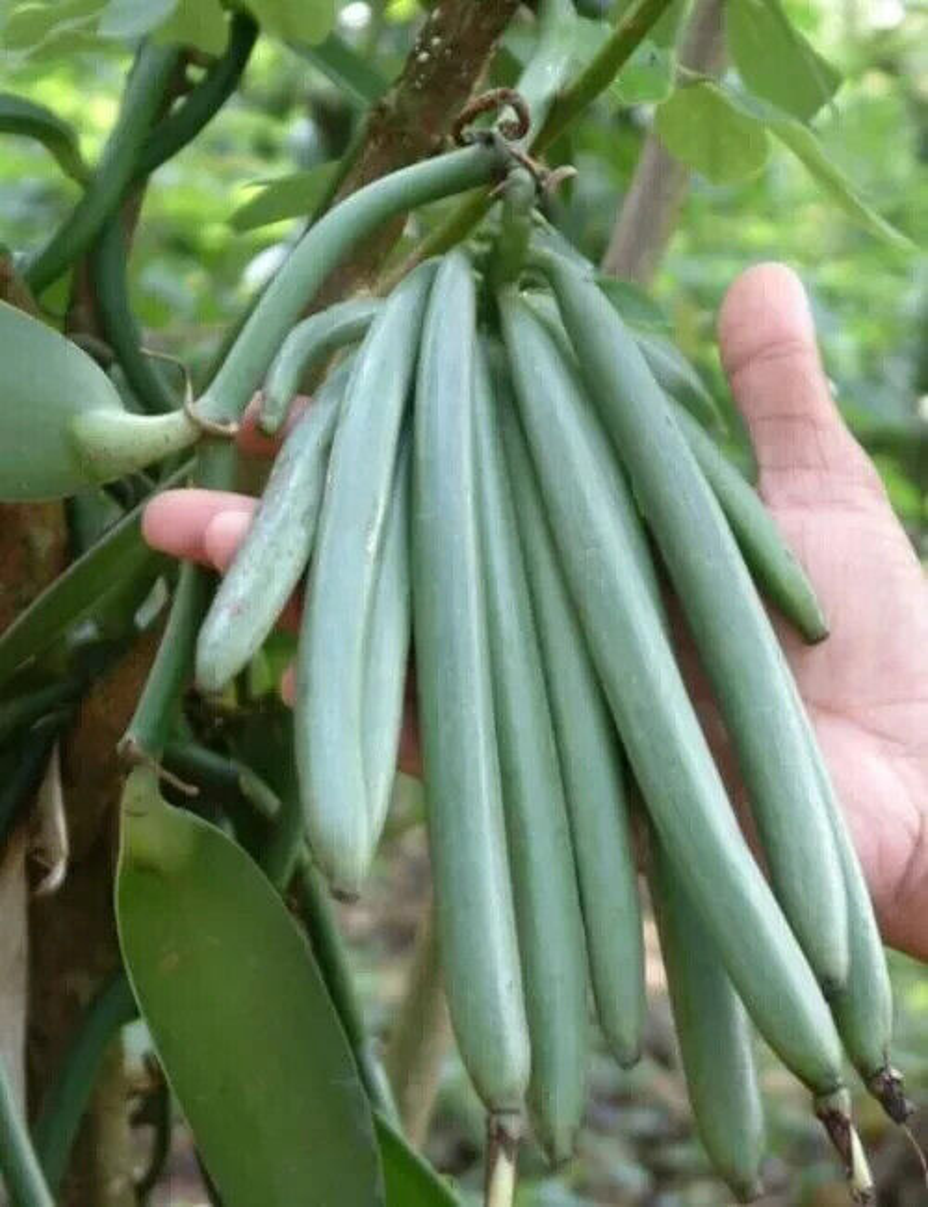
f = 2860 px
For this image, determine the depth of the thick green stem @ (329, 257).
Around 672 mm
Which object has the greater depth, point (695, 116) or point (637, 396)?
Point (695, 116)
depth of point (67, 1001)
Around 797 mm
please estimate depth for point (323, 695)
Around 622 mm
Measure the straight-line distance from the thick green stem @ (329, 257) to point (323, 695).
Around 113 mm
